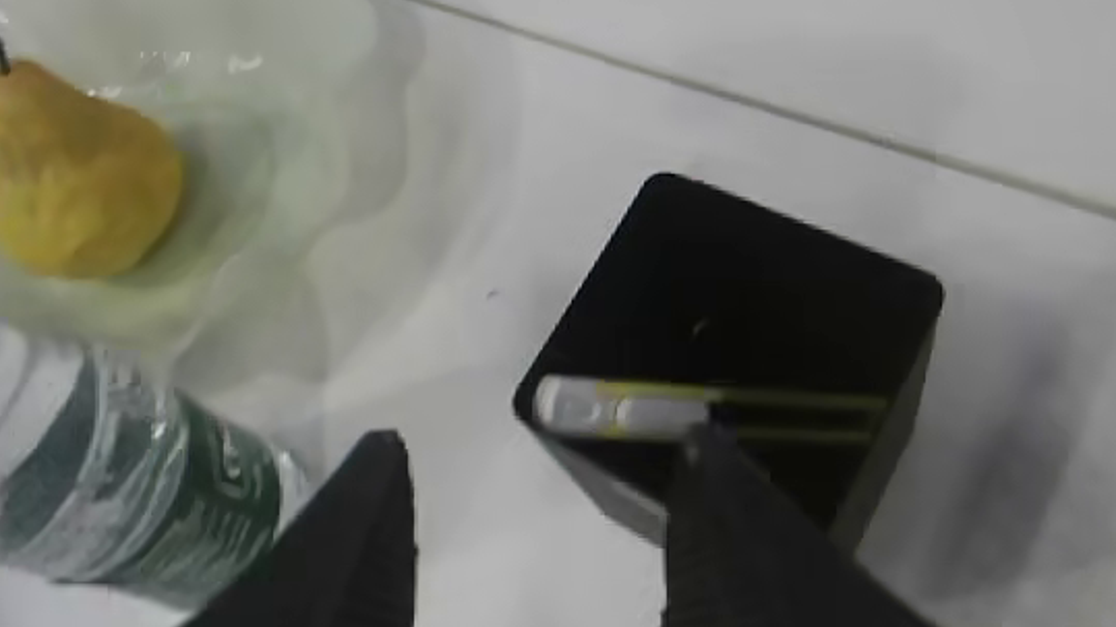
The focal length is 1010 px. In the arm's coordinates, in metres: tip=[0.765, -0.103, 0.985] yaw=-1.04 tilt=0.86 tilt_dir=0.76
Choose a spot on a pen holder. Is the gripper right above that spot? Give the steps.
Pen holder: pixel (746, 305)
Where the gripper would land: (699, 589)
Offset right in the picture ≈ 0.024 m
Offset up in the picture ≈ 0.058 m
Picture right, in the arm's axes = (cos(yaw), sin(yaw)) = (cos(-1.04), sin(-1.04)) = (0.506, -0.862)
Picture up, in the arm's axes = (-sin(yaw), cos(yaw)) = (0.862, 0.506)
Move = offset right · picture right + offset up · picture up = 0.024 · (0.506, -0.862) + 0.058 · (0.862, 0.506) = (0.062, 0.009) m
New position = tip + move = (0.765, -0.103) + (0.062, 0.009) = (0.827, -0.094) m
Distance to move = √(0.062² + 0.009²) = 0.063 m
Lined up (within 0.02 m)? 0.063 ≥ 0.02, so no
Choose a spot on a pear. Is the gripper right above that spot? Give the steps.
Pear: pixel (73, 170)
Where the gripper would land: (699, 589)
Offset right in the picture ≈ -0.214 m
Offset up in the picture ≈ 0.150 m
Picture right, in the arm's axes = (cos(yaw), sin(yaw)) = (cos(-1.04), sin(-1.04)) = (0.506, -0.862)
Picture up, in the arm's axes = (-sin(yaw), cos(yaw)) = (0.862, 0.506)
Move = offset right · picture right + offset up · picture up = -0.214 · (0.506, -0.862) + 0.150 · (0.862, 0.506) = (0.021, 0.260) m
New position = tip + move = (0.765, -0.103) + (0.021, 0.260) = (0.786, 0.157) m
Distance to move = √(0.021² + 0.260²) = 0.261 m
Lined up (within 0.02 m)? 0.261 ≥ 0.02, so no
